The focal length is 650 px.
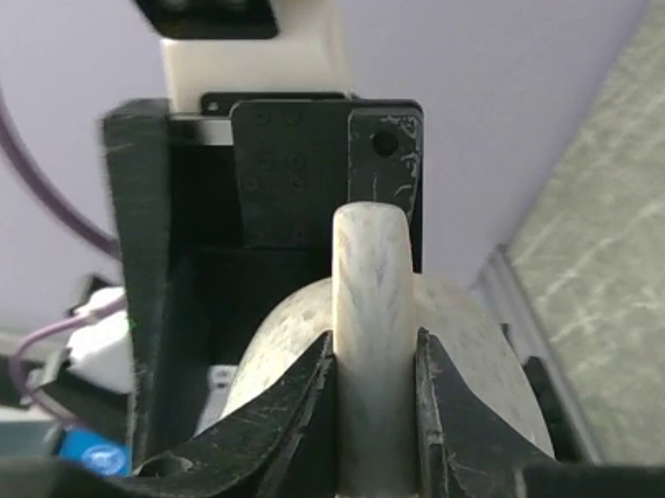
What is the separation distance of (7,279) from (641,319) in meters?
0.710

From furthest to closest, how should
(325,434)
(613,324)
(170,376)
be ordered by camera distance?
(613,324) → (170,376) → (325,434)

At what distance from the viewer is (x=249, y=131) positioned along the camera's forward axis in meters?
0.208

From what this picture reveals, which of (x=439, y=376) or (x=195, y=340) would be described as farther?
(x=195, y=340)

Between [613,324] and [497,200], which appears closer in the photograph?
[613,324]

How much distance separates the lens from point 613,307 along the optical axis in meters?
0.573

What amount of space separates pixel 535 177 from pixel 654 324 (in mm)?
292

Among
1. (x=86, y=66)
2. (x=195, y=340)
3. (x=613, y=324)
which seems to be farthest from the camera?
(x=86, y=66)

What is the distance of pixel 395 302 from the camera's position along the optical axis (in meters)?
0.129

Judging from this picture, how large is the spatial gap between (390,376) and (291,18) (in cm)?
13.1

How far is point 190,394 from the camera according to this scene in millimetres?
213

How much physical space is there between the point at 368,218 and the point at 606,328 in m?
0.508

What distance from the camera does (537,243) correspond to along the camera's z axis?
2.421 ft

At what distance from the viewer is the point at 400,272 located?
0.433ft

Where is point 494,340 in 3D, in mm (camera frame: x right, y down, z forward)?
(38, 22, 150)

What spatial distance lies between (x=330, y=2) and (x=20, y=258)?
705 mm

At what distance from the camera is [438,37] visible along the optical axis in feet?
2.224

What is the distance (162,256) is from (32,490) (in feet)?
0.556

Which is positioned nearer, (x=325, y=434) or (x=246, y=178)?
(x=325, y=434)

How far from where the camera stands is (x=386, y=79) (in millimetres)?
702

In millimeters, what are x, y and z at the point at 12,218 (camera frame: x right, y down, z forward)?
(-359, -34, 769)

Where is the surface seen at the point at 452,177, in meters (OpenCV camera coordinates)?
(0.144, -0.085, 0.766)

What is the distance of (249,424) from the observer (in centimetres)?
9.3
